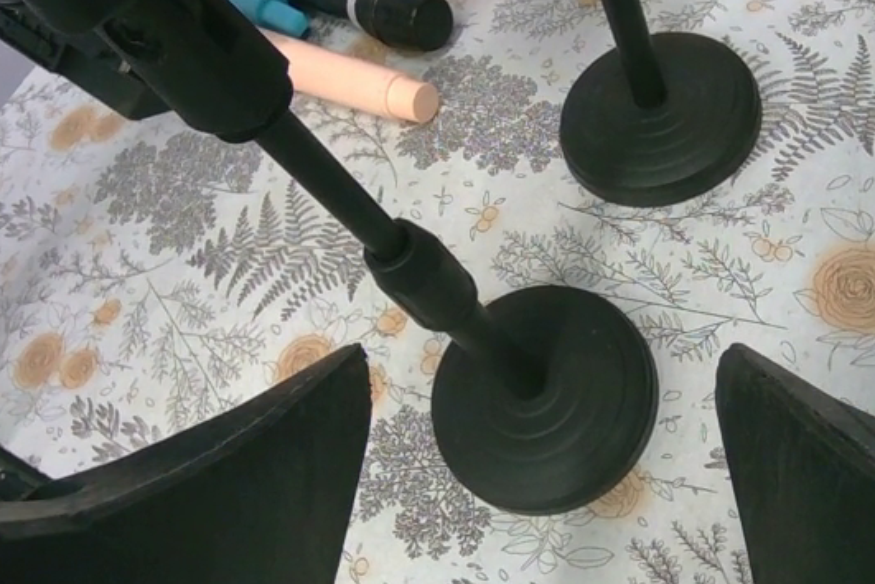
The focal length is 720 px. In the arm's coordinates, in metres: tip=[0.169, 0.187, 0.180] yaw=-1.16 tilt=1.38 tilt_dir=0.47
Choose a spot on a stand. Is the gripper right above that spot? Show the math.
Stand: pixel (663, 109)
Where the gripper would land: (683, 512)
Error right in the image ≈ 0.011 m, after correcting for the viewing angle (in raw pixels, the point is left of the landing spot)
Error up in the image ≈ 0.199 m
Image right, in the arm's axes = (cos(yaw), sin(yaw)) = (cos(-1.16), sin(-1.16)) = (0.399, -0.917)
Image up, in the arm's axes = (-sin(yaw), cos(yaw)) = (0.917, 0.399)
Move = error right · image right + error up · image up = 0.011 · (0.399, -0.917) + 0.199 · (0.917, 0.399) = (0.187, 0.069) m
New position = tip + move = (0.169, 0.187) + (0.187, 0.069) = (0.356, 0.256) m
Distance to move = √(0.187² + 0.069²) = 0.199 m
Lined up (within 0.02 m)? 0.199 ≥ 0.02, so no
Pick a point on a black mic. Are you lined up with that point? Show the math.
Black mic: pixel (401, 12)
Where the gripper would land: (683, 512)
Error right in the image ≈ -0.143 m
Error up in the image ≈ 0.308 m
Image right, in the arm's axes = (cos(yaw), sin(yaw)) = (cos(-1.16), sin(-1.16)) = (0.399, -0.917)
Image up, in the arm's axes = (-sin(yaw), cos(yaw)) = (0.917, 0.399)
Move = error right · image right + error up · image up = -0.143 · (0.399, -0.917) + 0.308 · (0.917, 0.399) = (0.225, 0.254) m
New position = tip + move = (0.169, 0.187) + (0.225, 0.254) = (0.394, 0.441) m
Distance to move = √(0.225² + 0.254²) = 0.339 m
Lined up (within 0.02 m)? 0.339 ≥ 0.02, so no
